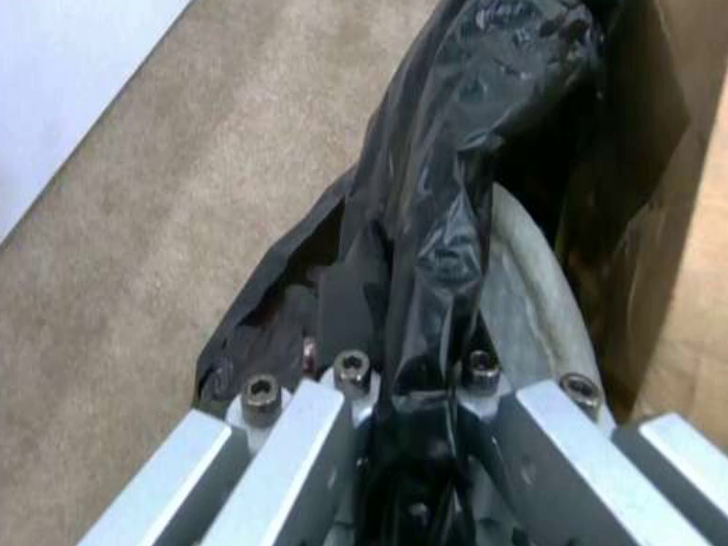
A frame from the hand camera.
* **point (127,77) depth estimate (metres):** 0.622
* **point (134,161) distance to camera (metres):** 0.602
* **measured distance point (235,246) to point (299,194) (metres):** 0.119
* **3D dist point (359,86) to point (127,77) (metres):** 0.382
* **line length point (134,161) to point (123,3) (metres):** 0.149
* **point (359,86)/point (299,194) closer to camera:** point (299,194)
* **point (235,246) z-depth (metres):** 0.604
